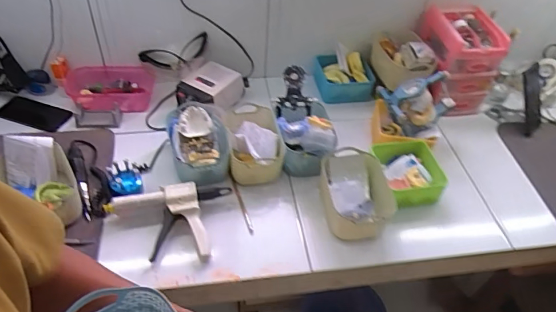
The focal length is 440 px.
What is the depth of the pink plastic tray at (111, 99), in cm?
107.4
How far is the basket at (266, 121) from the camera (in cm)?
96.5
